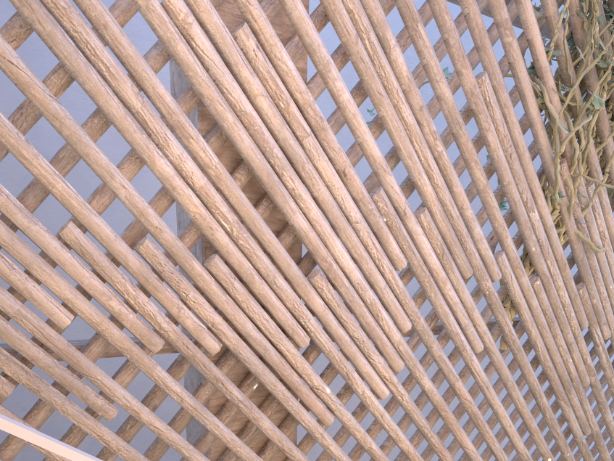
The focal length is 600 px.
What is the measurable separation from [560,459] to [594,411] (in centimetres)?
24

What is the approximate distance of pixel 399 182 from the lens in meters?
3.33

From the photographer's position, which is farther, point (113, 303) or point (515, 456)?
point (515, 456)

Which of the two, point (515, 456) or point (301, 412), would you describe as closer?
point (301, 412)

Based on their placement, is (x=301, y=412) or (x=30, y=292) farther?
(x=301, y=412)

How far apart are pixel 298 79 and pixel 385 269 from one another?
0.43 metres

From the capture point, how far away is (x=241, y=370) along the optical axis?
4.50 ft

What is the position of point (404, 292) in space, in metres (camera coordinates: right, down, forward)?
(0.24, 0.14, 1.52)

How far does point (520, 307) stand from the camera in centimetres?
179

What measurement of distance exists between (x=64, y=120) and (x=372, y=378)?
83cm

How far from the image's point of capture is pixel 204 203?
1.25m

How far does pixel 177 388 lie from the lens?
46.7 inches

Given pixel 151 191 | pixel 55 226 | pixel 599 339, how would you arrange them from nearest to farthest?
pixel 599 339
pixel 55 226
pixel 151 191

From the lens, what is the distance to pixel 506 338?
5.86 feet

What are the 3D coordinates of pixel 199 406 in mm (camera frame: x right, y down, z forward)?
(-225, 339, 1212)

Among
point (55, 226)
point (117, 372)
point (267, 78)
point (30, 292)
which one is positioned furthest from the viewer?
point (55, 226)

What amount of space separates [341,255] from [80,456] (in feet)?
3.12

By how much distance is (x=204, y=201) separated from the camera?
1242 mm

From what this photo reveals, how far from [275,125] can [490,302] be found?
0.79 m

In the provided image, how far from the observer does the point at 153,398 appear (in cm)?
122

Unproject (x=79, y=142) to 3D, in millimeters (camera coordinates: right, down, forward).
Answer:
(-367, -127, 1112)

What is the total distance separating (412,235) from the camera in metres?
1.55

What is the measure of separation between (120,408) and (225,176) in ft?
5.77
